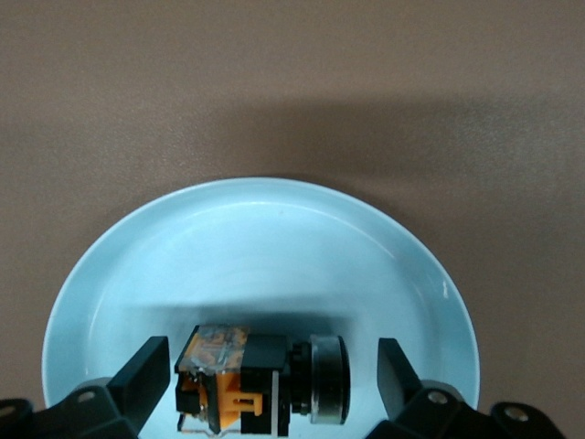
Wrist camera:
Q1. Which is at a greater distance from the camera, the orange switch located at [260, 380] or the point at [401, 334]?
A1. point at [401, 334]

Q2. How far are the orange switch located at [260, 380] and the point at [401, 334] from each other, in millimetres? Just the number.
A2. 67

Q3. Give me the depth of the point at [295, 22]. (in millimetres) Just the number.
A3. 139

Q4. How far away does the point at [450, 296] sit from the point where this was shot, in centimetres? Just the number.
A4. 14.5

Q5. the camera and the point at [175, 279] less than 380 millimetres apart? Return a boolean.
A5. true

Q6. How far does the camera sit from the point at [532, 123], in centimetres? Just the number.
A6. 14.6

